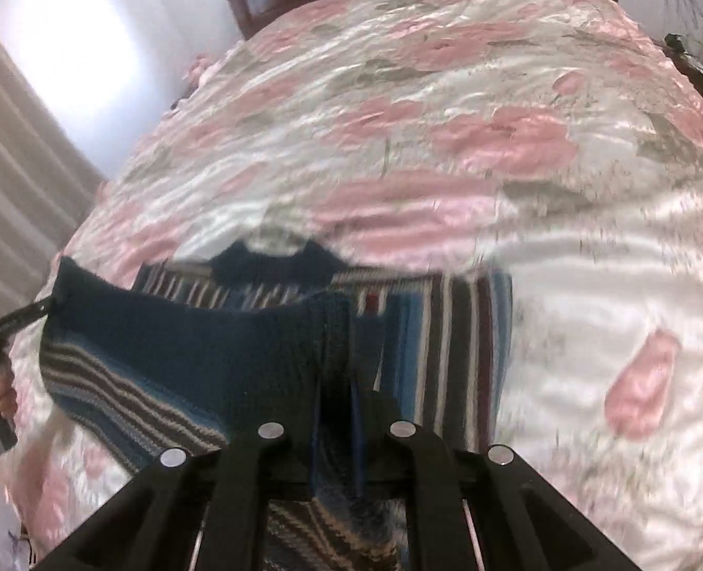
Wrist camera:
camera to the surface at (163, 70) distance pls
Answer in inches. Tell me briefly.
It's about 48.6 inches away.
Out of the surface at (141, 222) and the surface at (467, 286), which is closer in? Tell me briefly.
The surface at (467, 286) is closer.
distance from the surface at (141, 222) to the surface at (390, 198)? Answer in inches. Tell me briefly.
Approximately 20.2 inches.
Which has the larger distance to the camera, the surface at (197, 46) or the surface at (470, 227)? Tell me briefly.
The surface at (197, 46).
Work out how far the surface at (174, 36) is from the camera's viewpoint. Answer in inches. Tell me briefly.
Approximately 47.2 inches.
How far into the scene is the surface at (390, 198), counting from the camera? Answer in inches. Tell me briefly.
Close to 14.3 inches.
